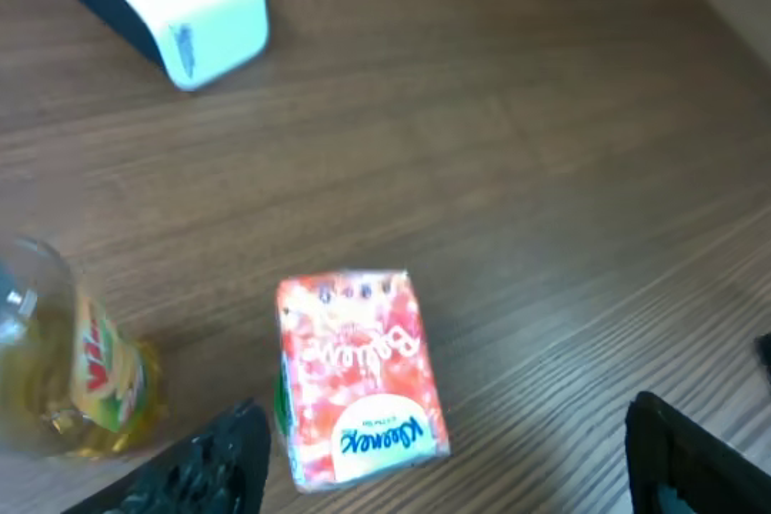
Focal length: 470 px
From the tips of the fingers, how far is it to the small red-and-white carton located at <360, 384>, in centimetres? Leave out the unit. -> 8.0
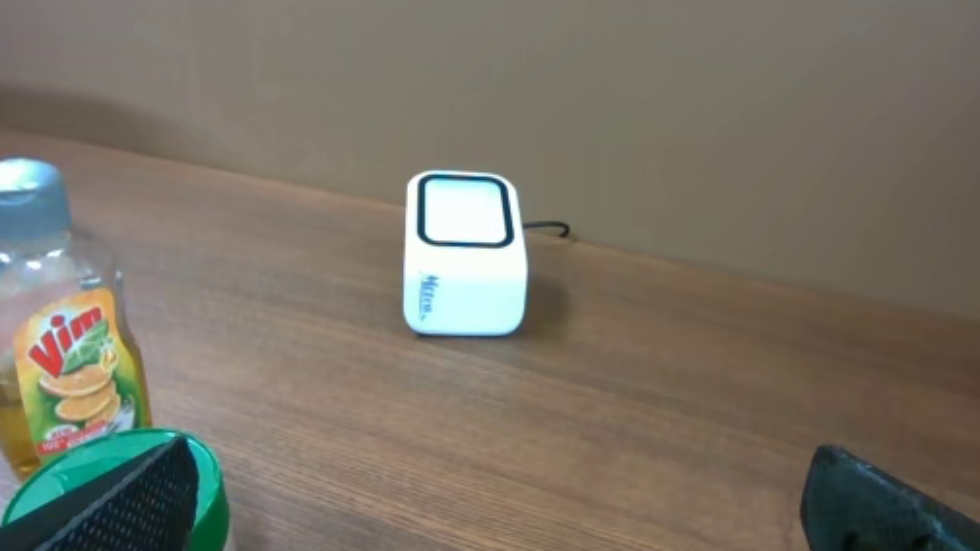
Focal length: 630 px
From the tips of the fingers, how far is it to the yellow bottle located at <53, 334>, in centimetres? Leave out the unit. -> 25.7
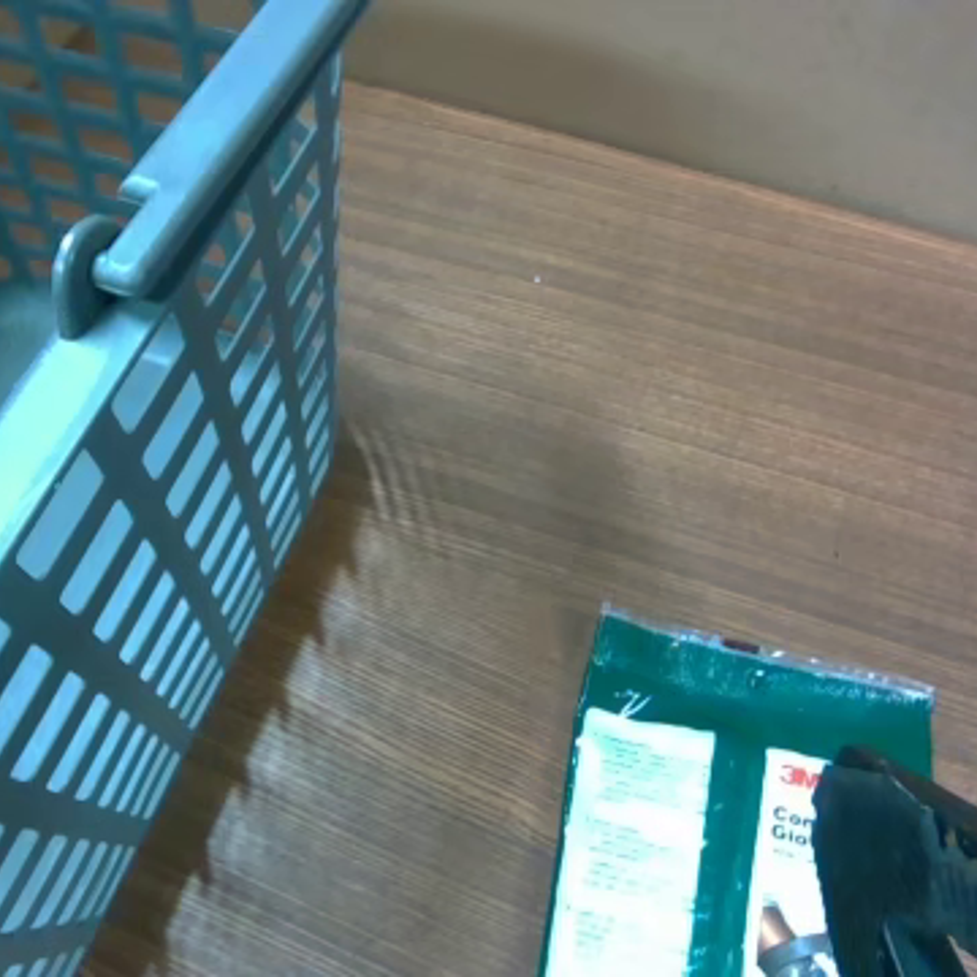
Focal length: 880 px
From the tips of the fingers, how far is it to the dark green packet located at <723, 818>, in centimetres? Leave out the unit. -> 30.4
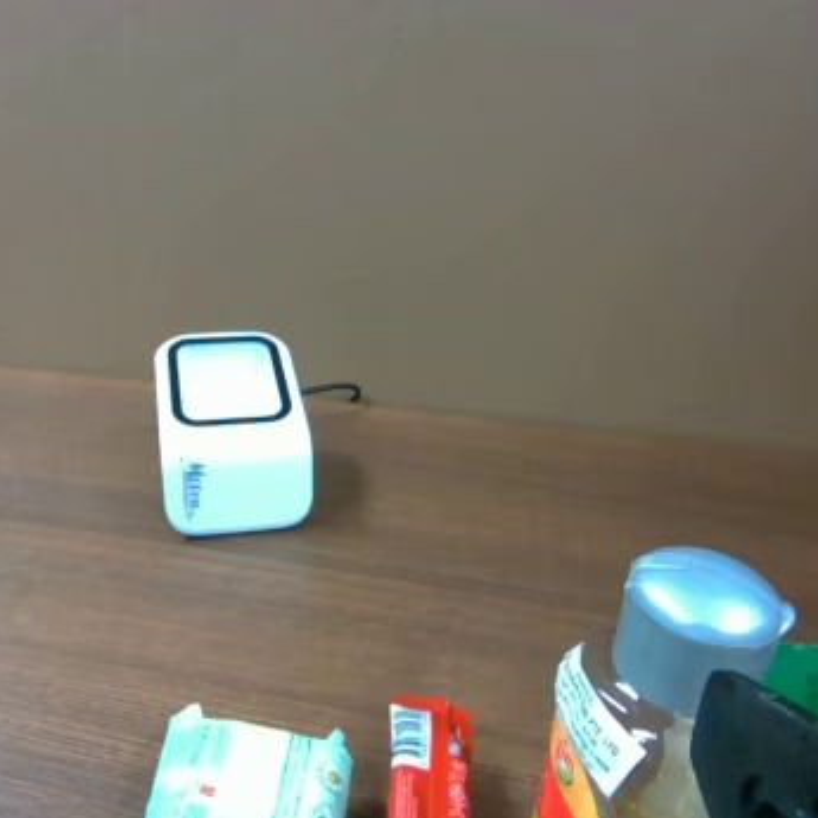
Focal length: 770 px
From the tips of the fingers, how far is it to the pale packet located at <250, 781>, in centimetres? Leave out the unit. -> 19.6
